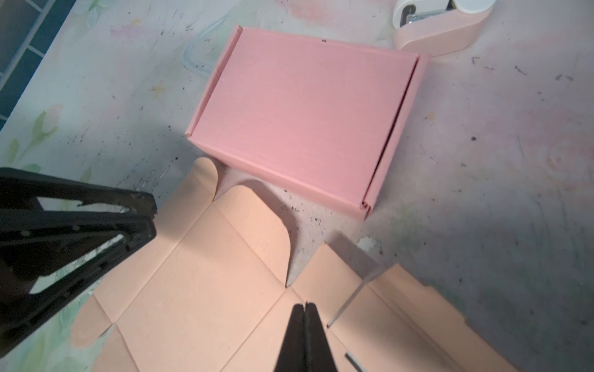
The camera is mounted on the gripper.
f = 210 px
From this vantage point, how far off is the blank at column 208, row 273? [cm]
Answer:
around 18.4 centimetres
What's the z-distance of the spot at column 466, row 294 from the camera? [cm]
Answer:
around 13.5 centimetres
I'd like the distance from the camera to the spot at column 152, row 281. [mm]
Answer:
around 197 millimetres
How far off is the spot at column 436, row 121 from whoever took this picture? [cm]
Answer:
around 16.4 centimetres
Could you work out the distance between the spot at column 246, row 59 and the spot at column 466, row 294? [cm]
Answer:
around 22.7 centimetres
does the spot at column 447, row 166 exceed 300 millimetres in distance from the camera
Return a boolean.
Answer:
false
